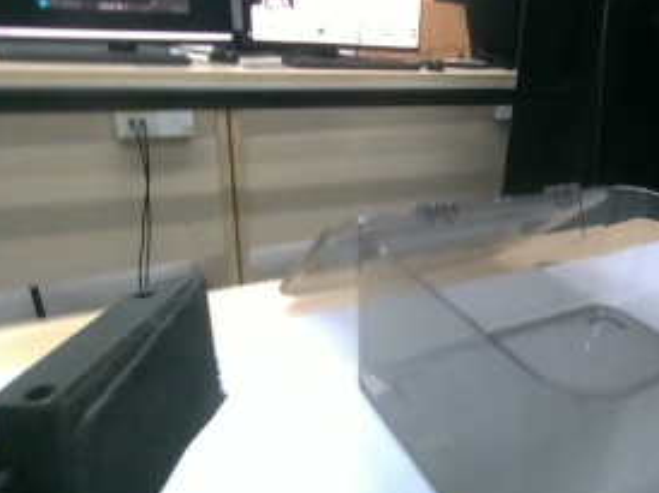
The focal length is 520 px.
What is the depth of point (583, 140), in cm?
144.9
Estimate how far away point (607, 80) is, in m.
1.359
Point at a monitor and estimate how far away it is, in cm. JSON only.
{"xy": [330, 10], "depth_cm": 164.5}
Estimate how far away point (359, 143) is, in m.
1.579
